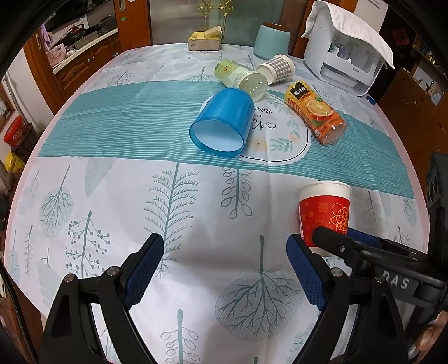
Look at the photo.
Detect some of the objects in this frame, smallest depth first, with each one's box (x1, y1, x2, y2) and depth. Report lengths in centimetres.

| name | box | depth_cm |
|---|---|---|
| blue plastic cup | [189, 88, 254, 157] | 19.2 |
| orange juice bottle | [284, 81, 347, 146] | 22.8 |
| green labeled plastic bottle | [214, 60, 268, 102] | 26.1 |
| checkered paper cup | [256, 55, 295, 85] | 30.2 |

